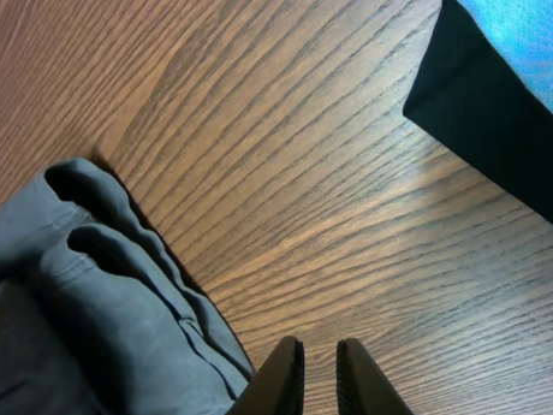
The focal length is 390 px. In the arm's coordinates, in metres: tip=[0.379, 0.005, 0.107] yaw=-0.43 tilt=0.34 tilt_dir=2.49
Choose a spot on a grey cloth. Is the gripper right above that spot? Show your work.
Grey cloth: pixel (64, 241)
Where the gripper would land: (395, 209)
Error right in the picture: about -0.232 m
Error up in the picture: about -0.049 m
Picture right, in the arm's axes = (cos(yaw), sin(yaw)) = (cos(-0.43), sin(-0.43)) = (0.909, -0.417)
Picture up, in the arm's axes = (-sin(yaw), cos(yaw)) = (0.417, 0.909)
Move = error right * picture right + error up * picture up = -0.232 * (0.909, -0.417) + (-0.049) * (0.417, 0.909) = (-0.231, 0.052) m
New position = tip + move = (0.379, 0.005) + (-0.231, 0.052) = (0.148, 0.057) m
Distance to move = sqrt((-0.231)^2 + 0.052^2) = 0.237 m
Lined up (within 0.02 m)? 0.237 >= 0.02, so no
